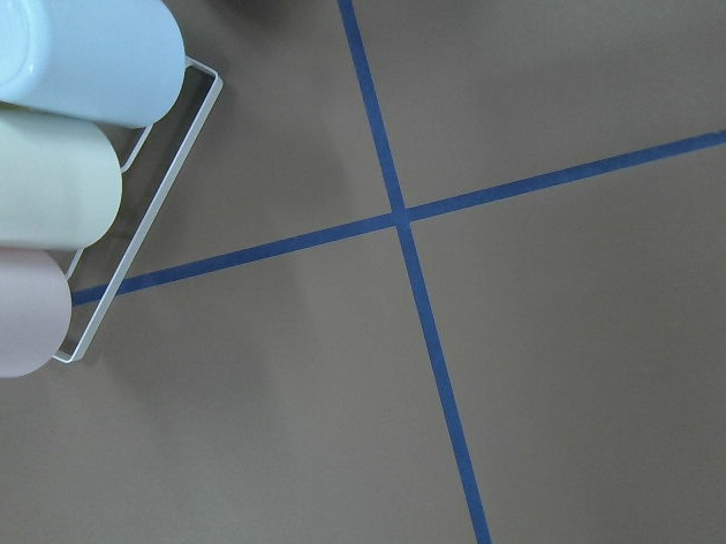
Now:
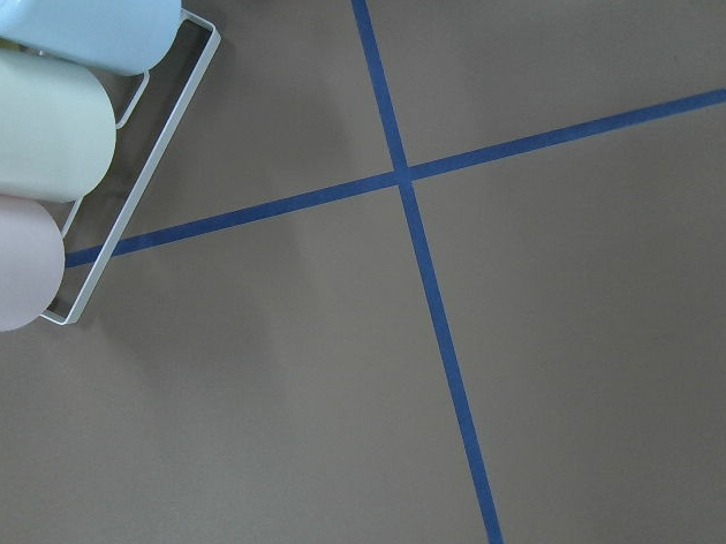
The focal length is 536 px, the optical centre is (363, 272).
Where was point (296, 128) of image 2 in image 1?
[297, 171]
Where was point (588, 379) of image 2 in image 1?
[582, 417]
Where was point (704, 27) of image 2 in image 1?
[695, 72]
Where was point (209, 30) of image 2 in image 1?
[211, 76]
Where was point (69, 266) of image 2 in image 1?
[75, 305]
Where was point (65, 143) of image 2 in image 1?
[72, 198]
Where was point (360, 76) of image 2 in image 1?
[358, 120]
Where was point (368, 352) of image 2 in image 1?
[366, 389]
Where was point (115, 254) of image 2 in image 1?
[119, 292]
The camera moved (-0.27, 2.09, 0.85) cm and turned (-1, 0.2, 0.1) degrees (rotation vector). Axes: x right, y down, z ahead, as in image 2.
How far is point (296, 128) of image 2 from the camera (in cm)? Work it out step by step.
In image 1: (297, 171)
Lens distortion: small
Corrected for the turn = (297, 171) rotated by (1, -0.2, -0.1) degrees = (295, 161)
Parallax in y = 161 - 128 = 33 px
Pixels from centre = 161 - 272 = -111 px
Depth = (focal length × move down - pixels from centre × move ahead) / parallax = (536 × 2.09 - (-111) × 0.85) / 33 = (1120.24 - (-94.35)) / 33 = 1214.59 / 33 = 36.8 cm
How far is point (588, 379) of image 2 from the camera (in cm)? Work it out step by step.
In image 1: (582, 417)
Lens distortion: small
Corrected for the turn = (582, 417) rotated by (1, -0.2, -0.1) degrees = (579, 406)
Parallax in y = 406 - 379 = 27 px
Pixels from centre = 406 - 272 = 134 px
Depth = (focal length × move down - pixels from centre × move ahead) / parallax = (536 × 2.09 - 134 × 0.85) / 27 = (1120.24 - 113.9) / 27 = 1006.34 / 27 = 37.3 cm
